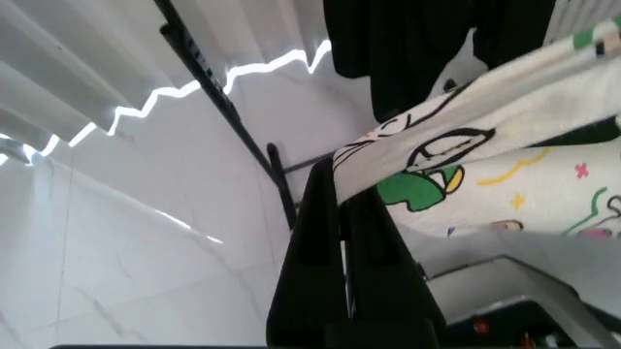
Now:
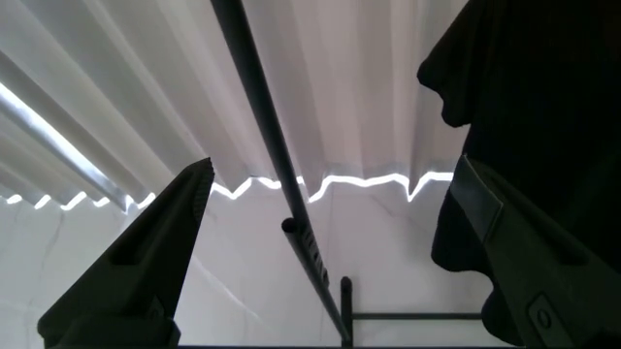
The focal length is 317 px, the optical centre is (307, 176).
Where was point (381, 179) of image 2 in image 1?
[283, 60]
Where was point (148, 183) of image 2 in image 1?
[44, 124]
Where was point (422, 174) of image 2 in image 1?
[317, 44]
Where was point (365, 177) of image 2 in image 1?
[266, 61]
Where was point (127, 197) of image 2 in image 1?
[25, 146]
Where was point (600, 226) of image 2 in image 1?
out of view
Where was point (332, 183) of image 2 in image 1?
[237, 77]
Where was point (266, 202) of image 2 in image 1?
[178, 108]
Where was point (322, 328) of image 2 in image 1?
[262, 192]
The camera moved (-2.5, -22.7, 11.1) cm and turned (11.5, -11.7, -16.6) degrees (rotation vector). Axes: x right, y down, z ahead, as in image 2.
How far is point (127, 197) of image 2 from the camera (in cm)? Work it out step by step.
In image 1: (25, 146)
Lens distortion: small
With the camera's turn undone = (25, 146) rotated by (-11.5, 11.7, 16.6) degrees = (136, 150)
Disparity in y = 150 - 197 = -47 px
Pixels from centre = 150 - 176 = -26 px
Depth = (focal length * move down - pixels from centre * move ahead) / disparity = (317 * (-22.7) - (-26) * 11.1) / (-47) = (-7195.9 - (-288.6)) / (-47) = -6907.3 / (-47) = 147.0 cm
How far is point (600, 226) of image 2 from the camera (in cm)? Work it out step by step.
In image 1: out of view, so can't triangulate
Depth ~ 35.0 cm
